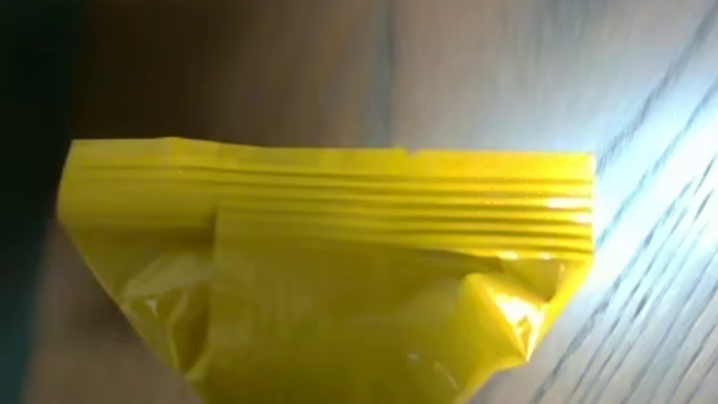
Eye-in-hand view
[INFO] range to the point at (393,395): 6.3 cm
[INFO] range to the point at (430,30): 16.1 cm
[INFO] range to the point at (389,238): 6.4 cm
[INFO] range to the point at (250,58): 16.5 cm
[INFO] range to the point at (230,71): 16.6 cm
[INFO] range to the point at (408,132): 16.9 cm
